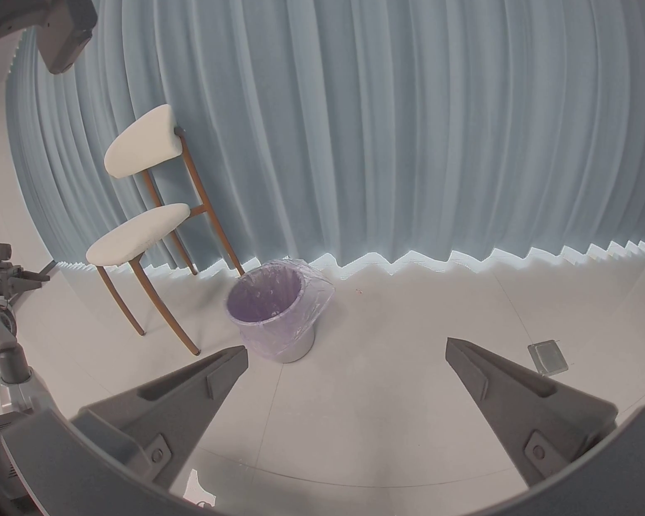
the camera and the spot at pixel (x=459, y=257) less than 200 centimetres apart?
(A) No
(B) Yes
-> B
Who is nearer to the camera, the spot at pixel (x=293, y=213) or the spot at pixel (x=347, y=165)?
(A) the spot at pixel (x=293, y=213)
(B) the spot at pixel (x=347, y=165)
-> B
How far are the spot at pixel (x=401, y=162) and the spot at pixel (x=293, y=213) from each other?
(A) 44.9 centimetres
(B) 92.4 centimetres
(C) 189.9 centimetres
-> A
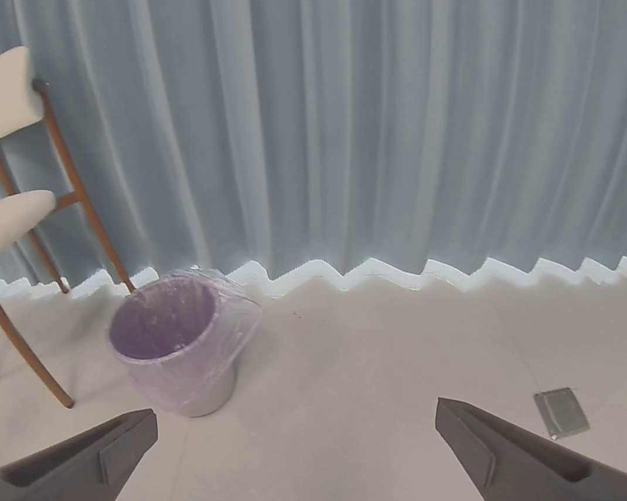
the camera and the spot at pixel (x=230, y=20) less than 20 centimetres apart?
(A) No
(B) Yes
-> A
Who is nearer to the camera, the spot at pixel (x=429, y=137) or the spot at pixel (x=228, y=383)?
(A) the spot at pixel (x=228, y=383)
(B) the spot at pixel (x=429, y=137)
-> A
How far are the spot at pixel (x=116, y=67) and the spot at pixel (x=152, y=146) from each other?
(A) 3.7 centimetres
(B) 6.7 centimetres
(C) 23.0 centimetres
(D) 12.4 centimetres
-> C
